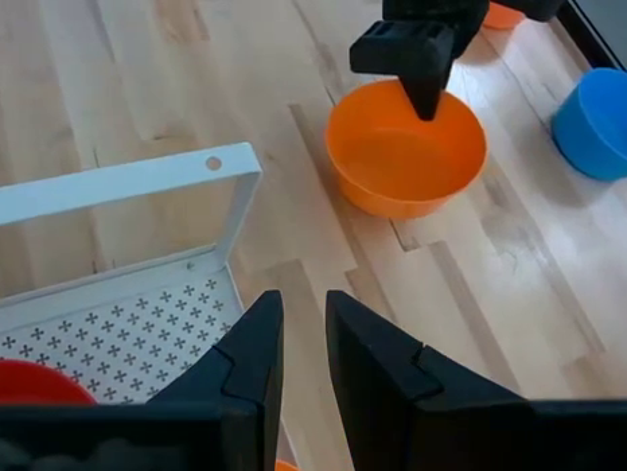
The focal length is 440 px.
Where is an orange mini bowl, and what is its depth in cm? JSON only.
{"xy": [407, 160], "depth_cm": 37.0}
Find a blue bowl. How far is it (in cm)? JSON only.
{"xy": [616, 132], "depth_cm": 46.3}
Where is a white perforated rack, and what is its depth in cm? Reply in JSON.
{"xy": [120, 327], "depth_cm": 27.8}
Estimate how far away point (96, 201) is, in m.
0.17
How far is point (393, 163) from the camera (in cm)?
37.1
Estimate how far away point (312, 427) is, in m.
0.29
